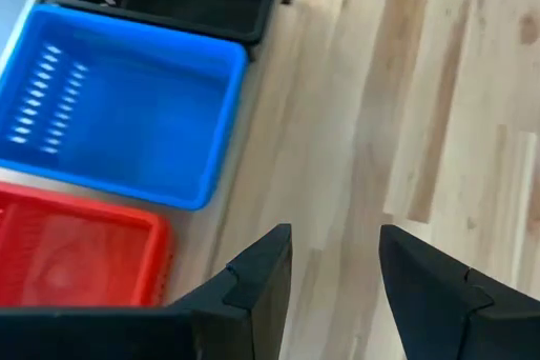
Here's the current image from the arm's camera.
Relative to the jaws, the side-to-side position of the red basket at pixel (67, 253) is 21.3 centimeters left.
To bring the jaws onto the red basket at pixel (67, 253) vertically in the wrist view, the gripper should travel 9.6 centimeters down.
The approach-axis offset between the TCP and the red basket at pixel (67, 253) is 14.6 centimeters.
